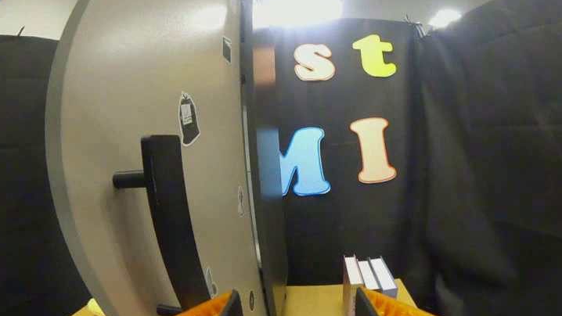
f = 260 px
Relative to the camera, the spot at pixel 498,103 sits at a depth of 660 mm.
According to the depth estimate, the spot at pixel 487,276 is 594 mm from the camera.
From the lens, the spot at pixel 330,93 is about 1037 mm away.
